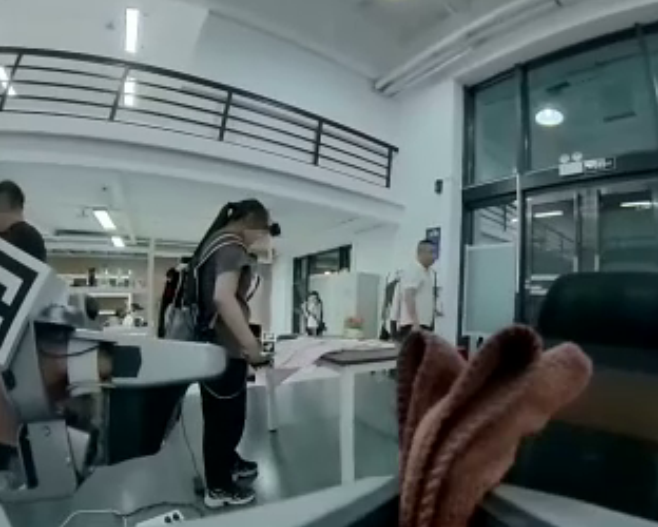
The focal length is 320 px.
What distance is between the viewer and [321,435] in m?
2.27

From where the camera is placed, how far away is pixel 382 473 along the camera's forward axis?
162.5 cm

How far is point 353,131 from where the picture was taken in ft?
15.43

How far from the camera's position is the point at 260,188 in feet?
12.66

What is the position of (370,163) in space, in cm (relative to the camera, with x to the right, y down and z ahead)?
(56.5, -151.3, 482.9)

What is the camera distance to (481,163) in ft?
13.23

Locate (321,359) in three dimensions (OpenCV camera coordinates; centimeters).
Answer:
(-5.2, 49.6, 165.9)

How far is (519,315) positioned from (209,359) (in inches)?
147.14

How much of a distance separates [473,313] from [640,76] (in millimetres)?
3538

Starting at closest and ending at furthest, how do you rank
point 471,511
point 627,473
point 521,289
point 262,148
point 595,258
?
point 471,511
point 627,473
point 595,258
point 521,289
point 262,148

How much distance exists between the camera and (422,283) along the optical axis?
154.21 inches

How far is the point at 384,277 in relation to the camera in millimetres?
4906

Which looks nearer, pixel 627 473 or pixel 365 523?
pixel 365 523

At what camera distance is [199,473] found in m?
1.73

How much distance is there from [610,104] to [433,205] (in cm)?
253.8

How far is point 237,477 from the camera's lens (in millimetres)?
1674

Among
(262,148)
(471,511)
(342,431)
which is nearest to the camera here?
(471,511)

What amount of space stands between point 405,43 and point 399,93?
2.702ft

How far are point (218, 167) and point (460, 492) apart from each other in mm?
3959

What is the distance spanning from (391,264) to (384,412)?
2.52 metres

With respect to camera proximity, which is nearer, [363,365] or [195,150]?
[363,365]

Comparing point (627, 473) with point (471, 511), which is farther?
point (627, 473)

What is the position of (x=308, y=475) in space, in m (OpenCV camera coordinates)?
(-0.186, 1.219, 1.677)
